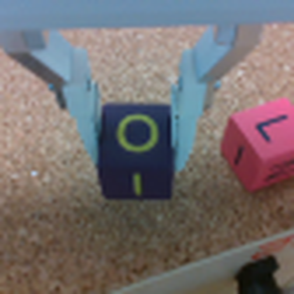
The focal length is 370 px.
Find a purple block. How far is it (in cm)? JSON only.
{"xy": [138, 152], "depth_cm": 17.5}
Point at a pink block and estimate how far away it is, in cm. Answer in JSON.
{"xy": [260, 145], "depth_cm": 19.1}
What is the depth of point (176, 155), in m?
0.182
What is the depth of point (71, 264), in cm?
19.2
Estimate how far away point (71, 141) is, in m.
0.234
